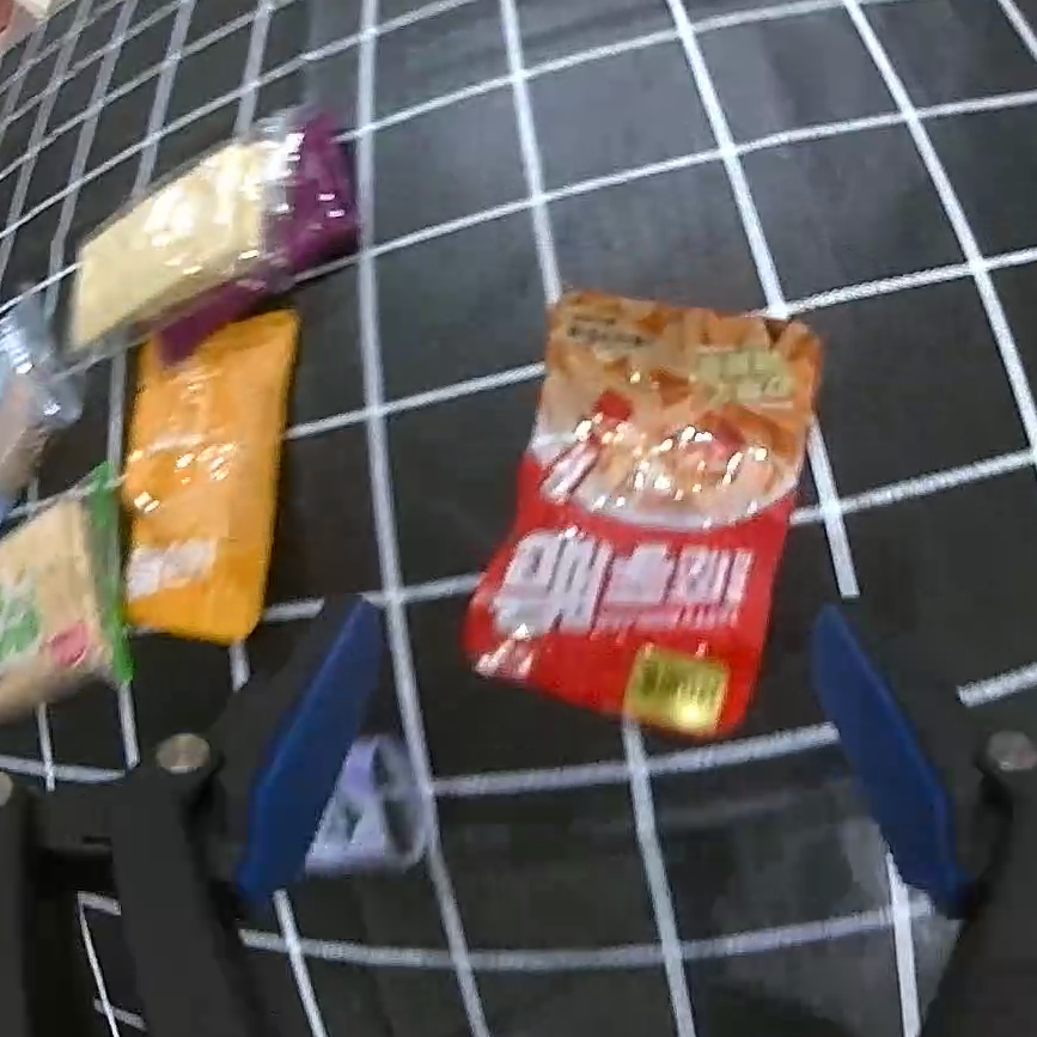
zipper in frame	no
